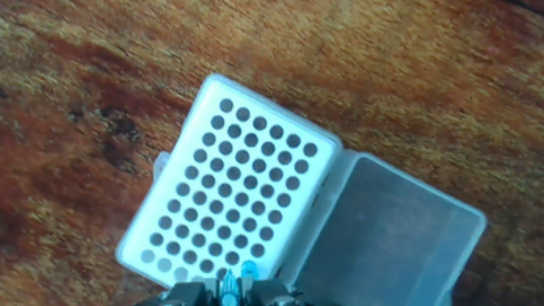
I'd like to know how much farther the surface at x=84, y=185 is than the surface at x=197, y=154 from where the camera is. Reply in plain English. Something like 5.4 cm.
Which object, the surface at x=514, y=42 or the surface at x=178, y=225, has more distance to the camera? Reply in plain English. The surface at x=514, y=42, by depth.
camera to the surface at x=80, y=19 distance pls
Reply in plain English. Roughly 37.6 cm from the viewpoint.
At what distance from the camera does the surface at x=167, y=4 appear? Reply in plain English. The surface at x=167, y=4 sits about 37.7 cm away.
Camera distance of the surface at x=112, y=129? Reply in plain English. Close to 38.1 cm.
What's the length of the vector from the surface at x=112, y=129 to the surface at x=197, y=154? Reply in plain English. Roughly 8.3 cm.
